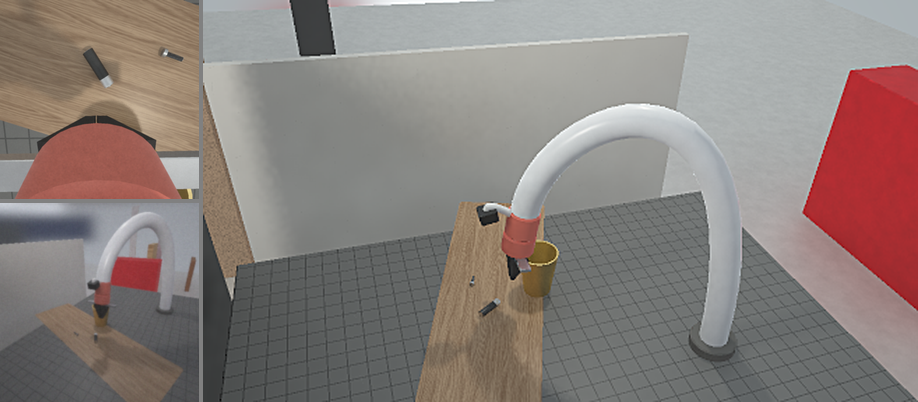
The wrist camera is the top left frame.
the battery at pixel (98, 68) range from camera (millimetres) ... 202
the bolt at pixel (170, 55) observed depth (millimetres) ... 206
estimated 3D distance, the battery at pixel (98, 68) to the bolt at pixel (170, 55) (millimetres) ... 89
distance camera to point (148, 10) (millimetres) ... 204
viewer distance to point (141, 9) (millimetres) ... 204
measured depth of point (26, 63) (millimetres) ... 214
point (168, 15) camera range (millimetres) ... 206
